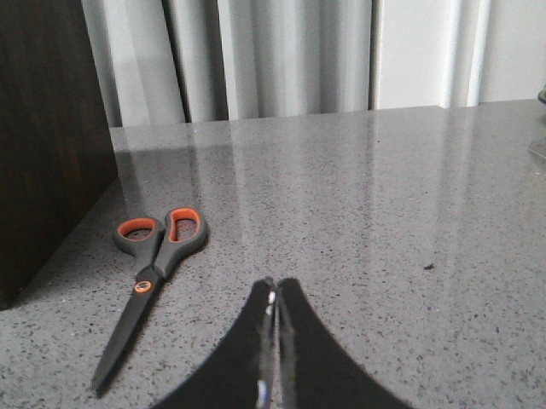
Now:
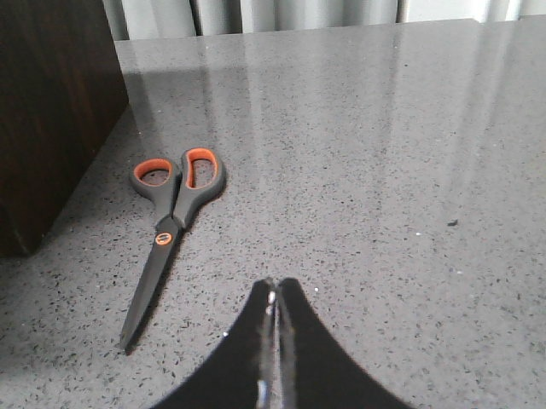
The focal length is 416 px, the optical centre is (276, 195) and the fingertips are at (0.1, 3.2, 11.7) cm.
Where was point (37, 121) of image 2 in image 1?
[28, 178]
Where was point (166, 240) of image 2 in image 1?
[146, 287]
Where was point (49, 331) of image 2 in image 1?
[17, 377]
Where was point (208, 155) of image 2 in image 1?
[192, 214]
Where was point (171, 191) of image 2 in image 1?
[153, 245]
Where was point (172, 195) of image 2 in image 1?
[154, 248]
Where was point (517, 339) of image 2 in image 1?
[499, 369]
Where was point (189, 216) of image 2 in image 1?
[170, 266]
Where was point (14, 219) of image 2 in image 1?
out of view
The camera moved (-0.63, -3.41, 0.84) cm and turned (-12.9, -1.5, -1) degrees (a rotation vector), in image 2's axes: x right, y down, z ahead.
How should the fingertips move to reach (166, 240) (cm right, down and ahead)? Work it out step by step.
Match in image 1: (146, 287)
Lens distortion: small
Corrected for the turn = (146, 287) rotated by (12.9, 1.5, 1) degrees = (160, 189)
Shift in y = 189 - 240 = -51 px
Pixels from centre = 189 - 195 = -6 px
Depth = (focal length × move down - pixels from centre × move ahead) / shift = (416 × (-3.41) - (-6) × 0.84) / (-51) = (-1418.56 - (-5.04)) / (-51) = -1413.52 / (-51) = 27.7 cm
Right of the camera = (x - centre x) × depth / focal length = (166 - 276) × 27.7 / 416 = -7.3 cm
Down from the camera = (y - centre y) × depth / focal length = (240 - 195) × 27.7 / 416 = 3.0 cm
From the fingertips = (right, down, depth) - fingertips = (-7.3, 3.0, 27.7) - (0.1, 3.2, 11.7) = (-7.4, -0.2, 16.0) cm
Between the fingers? no
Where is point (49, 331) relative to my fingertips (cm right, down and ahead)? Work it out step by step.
Match in image 1: (17, 377)
Lens distortion: small
Corrected for the turn = (17, 377) rotated by (12.9, 1.5, 1) degrees = (46, 268)
Shift in y = 268 - 331 = -63 px
Pixels from centre = 268 - 195 = 73 px
Depth = (focal length × move down - pixels from centre × move ahead) / shift = (416 × (-3.41) - 73 × 0.84) / (-63) = (-1418.56 - 61.32) / (-63) = -1479.88 / (-63) = 23.5 cm
Right of the camera = (x - centre x) × depth / focal length = (49 - 276) × 23.5 / 416 = -12.8 cm
Down from the camera = (y - centre y) × depth / focal length = (331 - 195) × 23.5 / 416 = 7.7 cm
From the fingertips = (right, down, depth) - fingertips = (-12.8, 7.7, 23.5) - (0.1, 3.2, 11.7) = (-12.9, 4.5, 11.8) cm
Between the fingers? no
